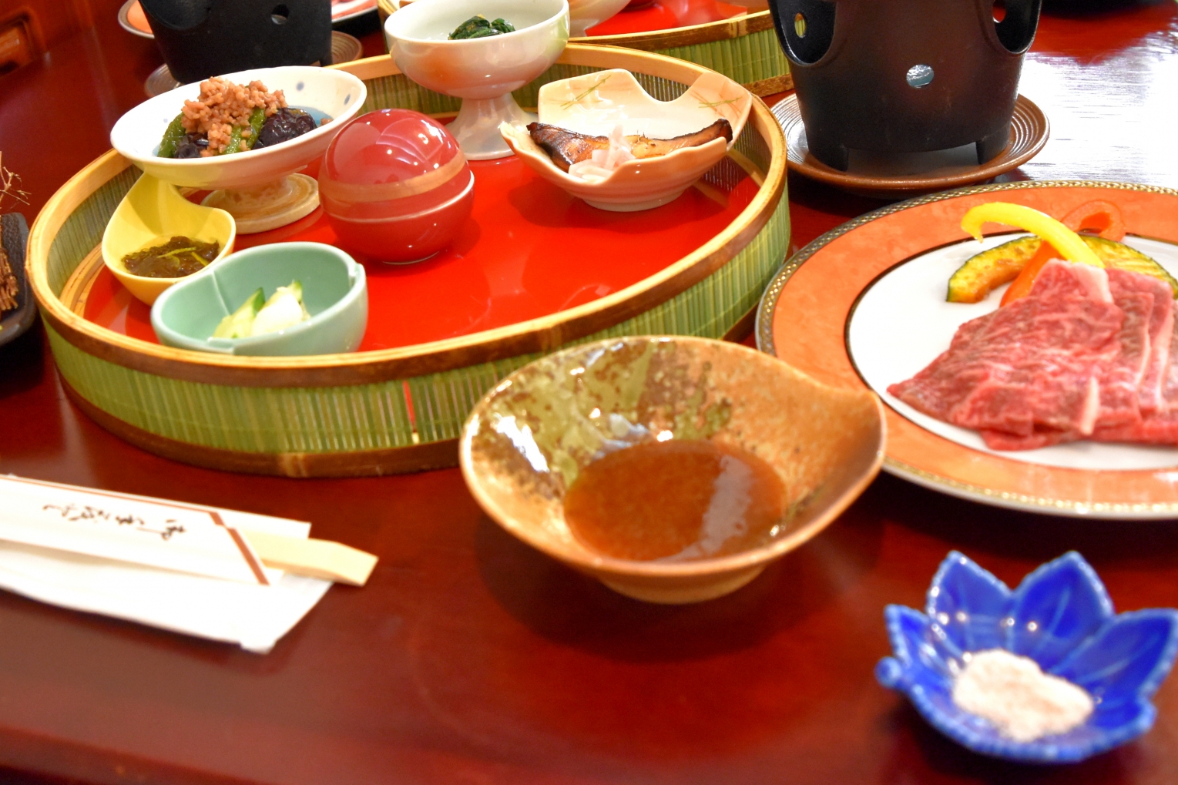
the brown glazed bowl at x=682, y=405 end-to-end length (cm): 15.6
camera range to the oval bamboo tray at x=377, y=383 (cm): 60.0
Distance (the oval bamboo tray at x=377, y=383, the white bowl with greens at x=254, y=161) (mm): 202
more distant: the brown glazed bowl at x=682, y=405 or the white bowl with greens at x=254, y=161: white bowl with greens
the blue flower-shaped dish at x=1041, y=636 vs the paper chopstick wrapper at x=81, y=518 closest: blue flower-shaped dish
